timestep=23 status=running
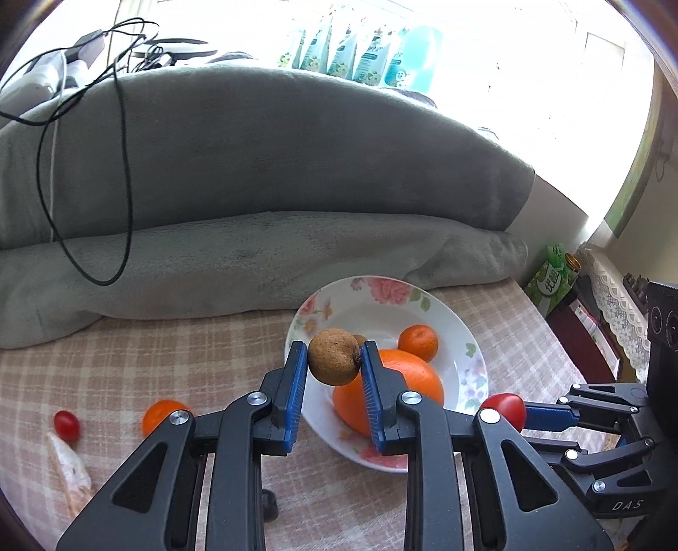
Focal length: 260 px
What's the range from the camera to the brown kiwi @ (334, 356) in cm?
11.4
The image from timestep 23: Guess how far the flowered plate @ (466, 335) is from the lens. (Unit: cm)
23.0
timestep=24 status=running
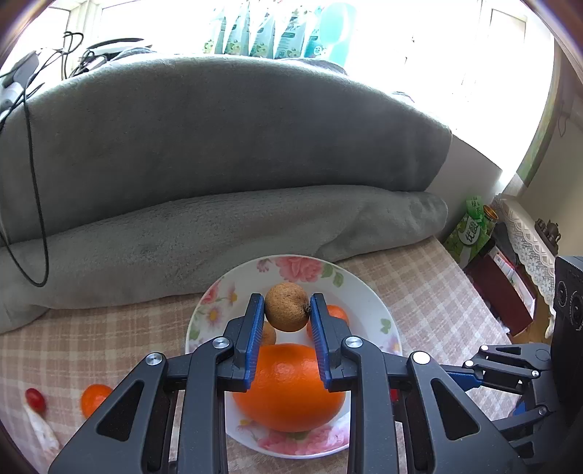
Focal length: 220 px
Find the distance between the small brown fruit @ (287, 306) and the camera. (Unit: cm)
11.3
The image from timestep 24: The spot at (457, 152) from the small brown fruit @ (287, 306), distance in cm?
45.7
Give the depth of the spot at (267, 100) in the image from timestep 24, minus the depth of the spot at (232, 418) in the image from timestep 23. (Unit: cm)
8.7
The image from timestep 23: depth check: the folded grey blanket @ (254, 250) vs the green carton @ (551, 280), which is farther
green carton
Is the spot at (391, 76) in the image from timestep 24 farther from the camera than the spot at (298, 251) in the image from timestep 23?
Yes
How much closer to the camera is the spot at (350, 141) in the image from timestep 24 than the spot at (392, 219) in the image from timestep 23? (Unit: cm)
5.0
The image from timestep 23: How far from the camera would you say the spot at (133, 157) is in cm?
13.7
